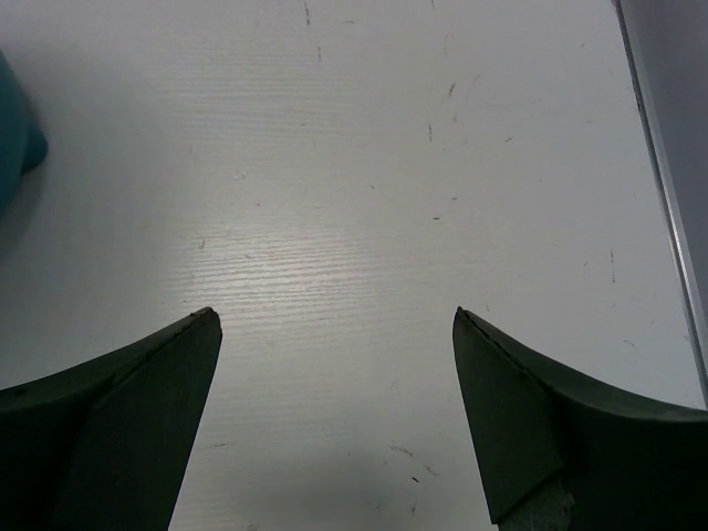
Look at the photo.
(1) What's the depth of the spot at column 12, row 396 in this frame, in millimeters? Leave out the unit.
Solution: 74
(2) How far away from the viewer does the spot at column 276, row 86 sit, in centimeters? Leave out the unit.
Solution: 32.1
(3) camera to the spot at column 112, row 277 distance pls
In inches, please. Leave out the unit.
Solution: 10.9
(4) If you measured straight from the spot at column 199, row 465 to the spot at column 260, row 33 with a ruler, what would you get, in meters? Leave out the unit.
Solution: 0.308
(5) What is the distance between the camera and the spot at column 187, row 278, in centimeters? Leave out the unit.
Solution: 28.4
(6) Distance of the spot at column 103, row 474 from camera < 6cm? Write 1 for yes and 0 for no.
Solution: 0
